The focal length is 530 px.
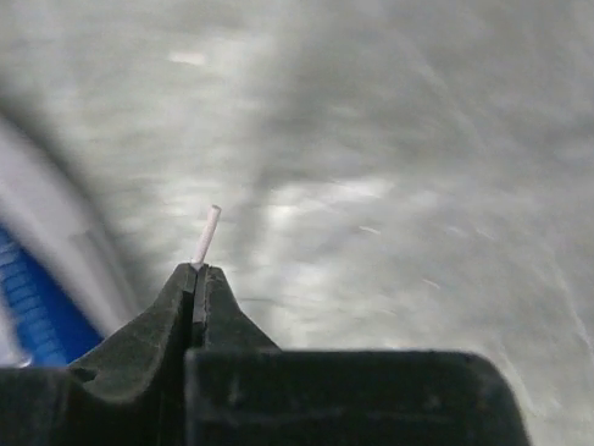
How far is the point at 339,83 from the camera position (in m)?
0.14

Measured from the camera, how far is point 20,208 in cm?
16.5

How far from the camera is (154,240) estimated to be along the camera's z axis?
7.56 inches

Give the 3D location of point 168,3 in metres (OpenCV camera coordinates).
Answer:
(-0.034, -0.059, 0.137)

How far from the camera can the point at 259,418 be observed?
31mm

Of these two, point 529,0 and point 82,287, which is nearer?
point 529,0

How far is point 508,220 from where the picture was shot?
0.491 ft

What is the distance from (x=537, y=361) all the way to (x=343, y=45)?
0.11m

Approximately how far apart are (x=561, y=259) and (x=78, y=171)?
0.507ft

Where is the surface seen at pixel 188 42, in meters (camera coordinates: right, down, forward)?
(-0.030, -0.050, 0.142)

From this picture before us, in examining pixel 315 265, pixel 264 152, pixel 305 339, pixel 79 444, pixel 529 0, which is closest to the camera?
pixel 79 444

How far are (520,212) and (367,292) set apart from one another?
0.176 feet

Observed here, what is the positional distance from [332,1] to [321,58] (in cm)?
1.4

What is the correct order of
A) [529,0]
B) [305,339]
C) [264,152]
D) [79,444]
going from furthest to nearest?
1. [305,339]
2. [264,152]
3. [529,0]
4. [79,444]

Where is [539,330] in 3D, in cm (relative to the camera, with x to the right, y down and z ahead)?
(7.1, 3.2, 16.8)

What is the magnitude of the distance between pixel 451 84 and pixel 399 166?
0.085 ft

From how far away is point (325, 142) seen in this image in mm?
150

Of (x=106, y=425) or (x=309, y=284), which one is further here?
(x=309, y=284)

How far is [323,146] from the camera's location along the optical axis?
15.1cm

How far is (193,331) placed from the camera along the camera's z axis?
0.10 meters

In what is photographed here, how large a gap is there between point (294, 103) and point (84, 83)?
6.9 centimetres

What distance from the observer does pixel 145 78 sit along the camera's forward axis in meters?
0.15

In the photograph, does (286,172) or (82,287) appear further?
(82,287)
